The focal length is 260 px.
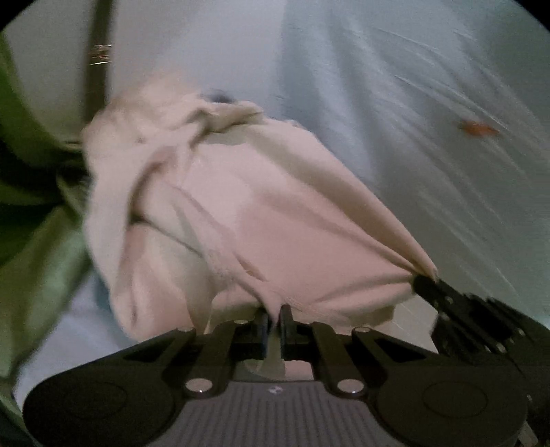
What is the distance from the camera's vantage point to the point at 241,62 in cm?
44.9

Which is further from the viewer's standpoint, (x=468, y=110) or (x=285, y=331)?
(x=468, y=110)

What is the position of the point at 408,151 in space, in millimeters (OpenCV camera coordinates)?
(229, -155, 375)

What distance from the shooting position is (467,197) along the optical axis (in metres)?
0.327

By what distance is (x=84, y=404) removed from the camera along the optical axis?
1.52 inches

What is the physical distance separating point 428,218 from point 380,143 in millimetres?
163

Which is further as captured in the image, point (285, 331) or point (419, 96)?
point (419, 96)

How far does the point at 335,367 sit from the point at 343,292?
97mm

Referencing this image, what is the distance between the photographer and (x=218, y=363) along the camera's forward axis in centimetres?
6.6

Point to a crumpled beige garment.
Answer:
[268, 220]

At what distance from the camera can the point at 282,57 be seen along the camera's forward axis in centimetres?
46.1

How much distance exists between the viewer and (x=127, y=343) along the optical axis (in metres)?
0.222

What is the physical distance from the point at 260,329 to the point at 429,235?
1.455 feet

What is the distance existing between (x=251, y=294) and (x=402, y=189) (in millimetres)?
402

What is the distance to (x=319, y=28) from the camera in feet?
1.197

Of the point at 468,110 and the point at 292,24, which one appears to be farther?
the point at 292,24

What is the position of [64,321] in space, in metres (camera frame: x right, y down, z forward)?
(-0.240, 0.092, 0.210)

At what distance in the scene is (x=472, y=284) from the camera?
0.382 metres
